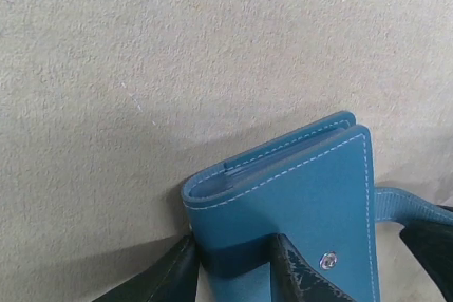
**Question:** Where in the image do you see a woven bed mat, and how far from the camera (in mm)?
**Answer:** I don't see any woven bed mat in this image.

